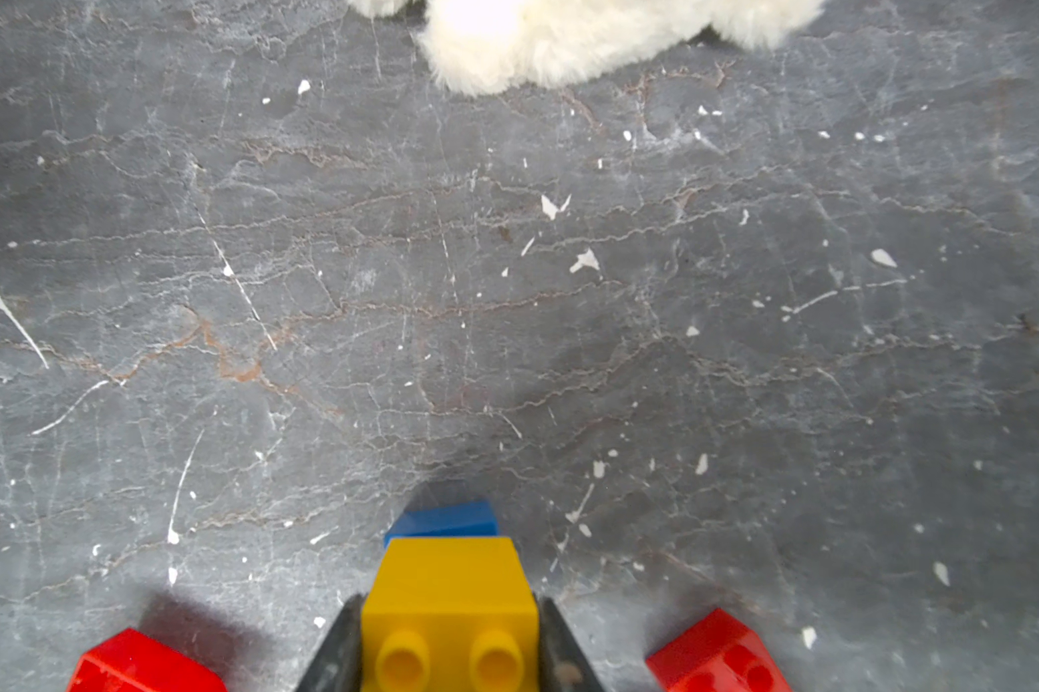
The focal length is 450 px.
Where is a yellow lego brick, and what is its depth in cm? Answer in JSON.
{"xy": [448, 616], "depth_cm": 7.3}
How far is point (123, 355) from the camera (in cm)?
17.0
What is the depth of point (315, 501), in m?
0.16
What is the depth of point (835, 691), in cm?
14.9
